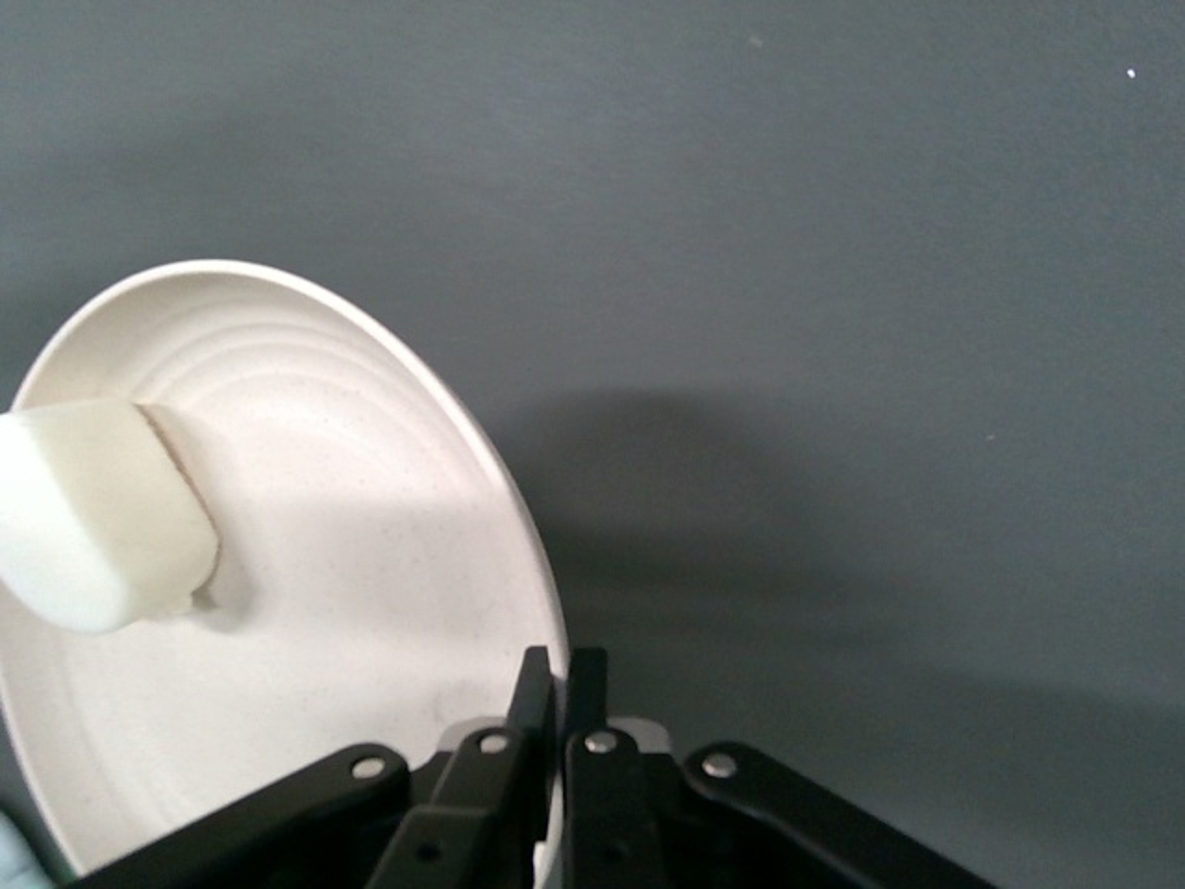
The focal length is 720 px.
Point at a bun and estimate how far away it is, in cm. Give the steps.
Location: (102, 515)
Endpoints: (110, 399), (110, 632)
Span in pixels = 632 - 399 = 233 px
True span ≈ 6.5 cm
Distance from the camera = focal length · true span / span in pixels = 720 · 6.5 / 233 = 20.1 cm
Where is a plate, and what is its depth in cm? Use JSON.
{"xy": [352, 612], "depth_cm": 19.9}
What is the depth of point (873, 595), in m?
0.253
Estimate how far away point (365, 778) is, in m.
0.108
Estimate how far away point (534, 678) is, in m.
0.146
